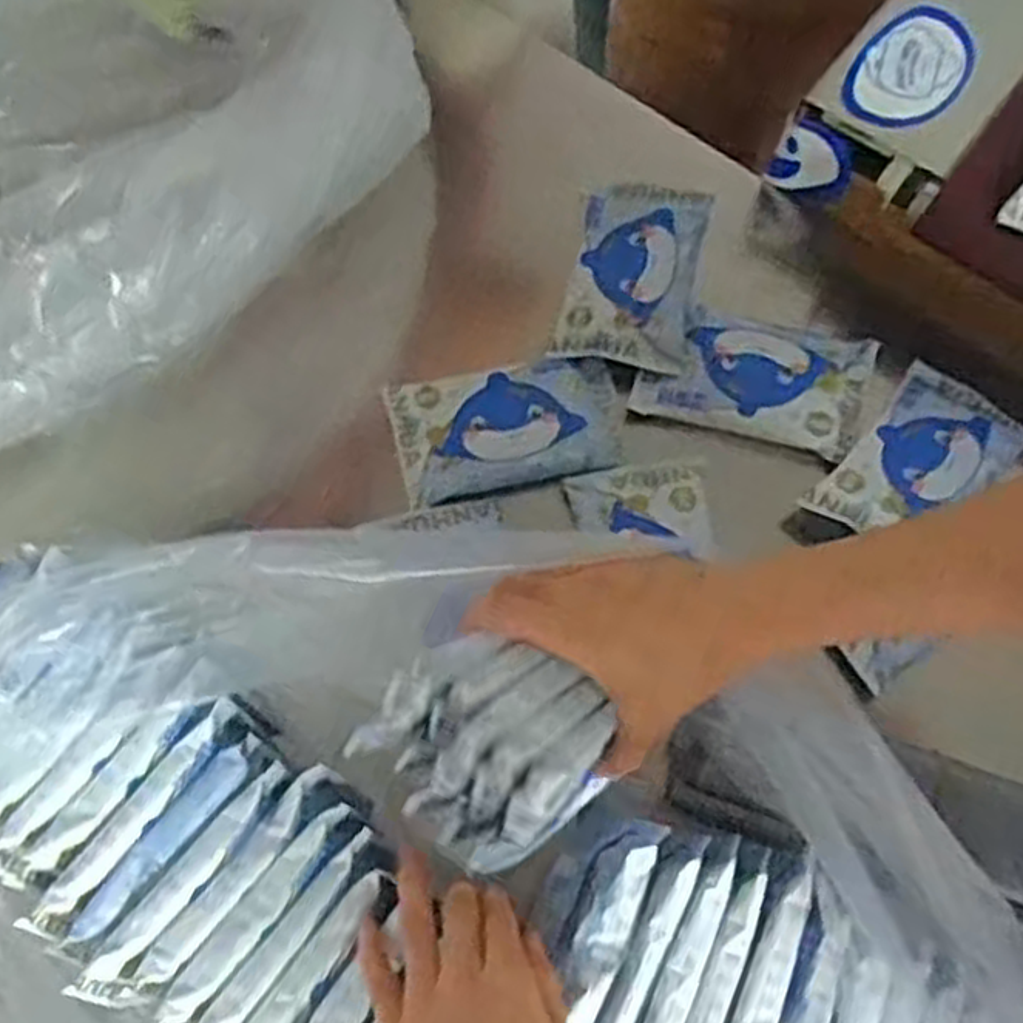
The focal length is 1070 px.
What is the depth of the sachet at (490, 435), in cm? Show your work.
Opposite edges: (395, 450), (624, 408)
Real size ≈ 14.3 cm
Size in the image = sqrt((624 - 395)^2 + (450 - 408)^2) = 233 px
Distance = focal length * real size / size in the image = 1070 * 14.3 / 233 = 65.7 cm
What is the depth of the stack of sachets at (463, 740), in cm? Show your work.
Opposite edges: (410, 834), (578, 667)
Real size ≈ 11.2 cm
Size in the image = sqrt((578 - 410)^2 + (834 - 667)^2) = 237 px
Distance = focal length * real size / size in the image = 1070 * 11.2 / 237 = 50.6 cm
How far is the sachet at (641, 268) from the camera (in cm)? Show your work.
Opposite edges: (648, 185), (617, 365)
Real size ≈ 11.6 cm
Size in the image = sqrt((648 - 617)^2 + (365 - 185)^2) = 183 px
Distance = focal length * real size / size in the image = 1070 * 11.6 / 183 = 67.8 cm
